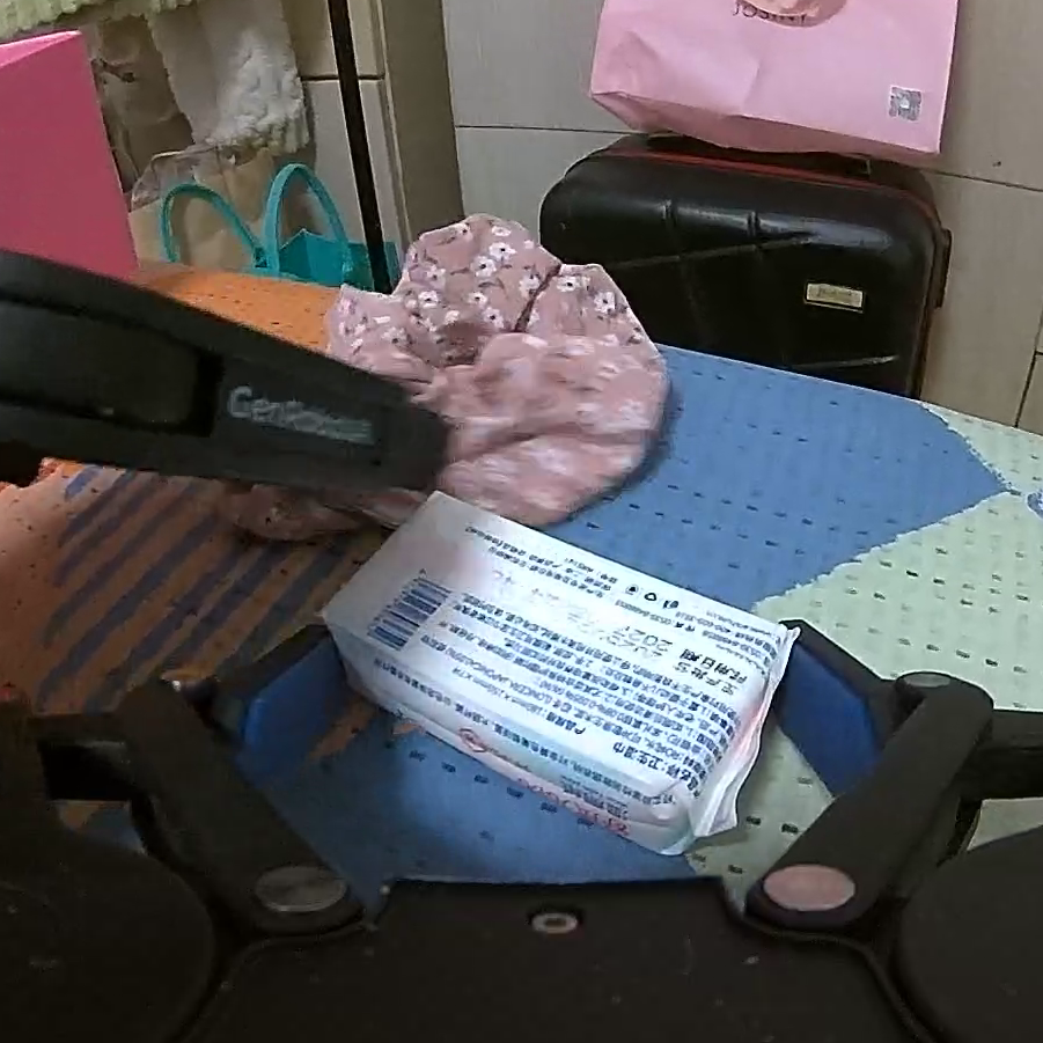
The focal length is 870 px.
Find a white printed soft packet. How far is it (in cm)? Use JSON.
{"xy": [567, 674], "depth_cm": 13.0}
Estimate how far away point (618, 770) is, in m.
0.117
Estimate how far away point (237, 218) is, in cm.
106.2
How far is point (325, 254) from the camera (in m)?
1.081
